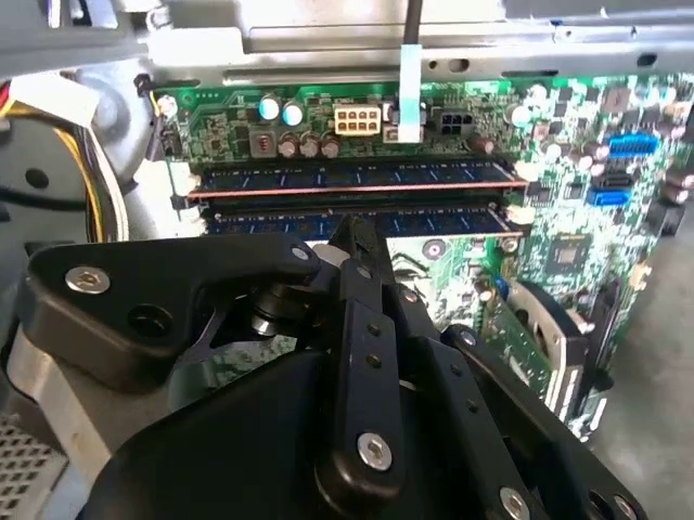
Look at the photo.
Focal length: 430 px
- est. distance the twin stick at pixel column 347, row 176 to pixel column 223, row 115 (centimeters): 5.9
- the twin stick at pixel column 347, row 176 depth from viewpoint (centimeters): 17.7
- true distance pixel column 183, row 231 to pixel column 80, row 230 (centimeters): 5.2
- depth reading for pixel column 101, row 325 (centimeters): 6.2
- camera-to-pixel column 357, row 400 distance (centimeters): 7.0
